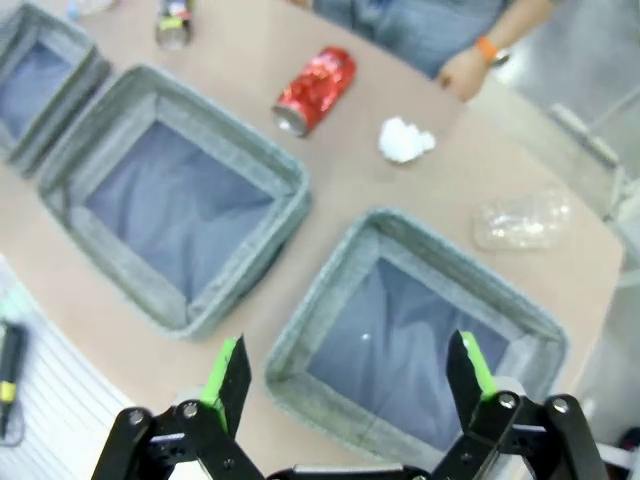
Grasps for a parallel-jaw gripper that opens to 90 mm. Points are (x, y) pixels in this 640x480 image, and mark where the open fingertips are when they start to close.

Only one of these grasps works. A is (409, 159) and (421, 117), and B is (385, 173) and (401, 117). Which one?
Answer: B

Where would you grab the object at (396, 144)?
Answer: [[373, 129], [426, 161]]

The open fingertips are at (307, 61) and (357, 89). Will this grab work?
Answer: Yes

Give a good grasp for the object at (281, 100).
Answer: [[292, 78], [340, 105]]

